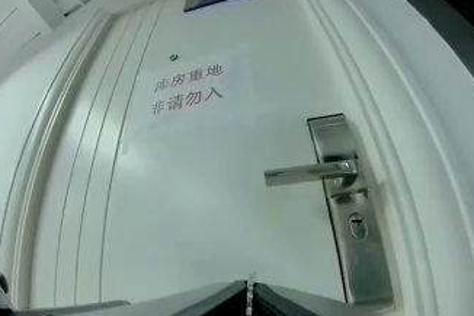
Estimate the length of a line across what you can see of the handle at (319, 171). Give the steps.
Real size ≈ 12.9 cm
Opposite edges: (265, 174), (358, 170)
Apparent size = √((358 - 265)² + (174 - 170)²) = 93 px
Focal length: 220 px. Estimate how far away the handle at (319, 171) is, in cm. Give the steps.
Distance from the camera = focal length × real size / apparent size = 220 × 12.9 / 93 = 30.5 cm
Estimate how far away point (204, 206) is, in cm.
37.5
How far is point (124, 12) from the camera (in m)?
0.843
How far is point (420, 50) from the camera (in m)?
0.380
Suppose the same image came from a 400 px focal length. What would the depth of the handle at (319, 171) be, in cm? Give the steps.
Distance from the camera = focal length × real size / apparent size = 400 × 12.9 / 93 = 55.5 cm
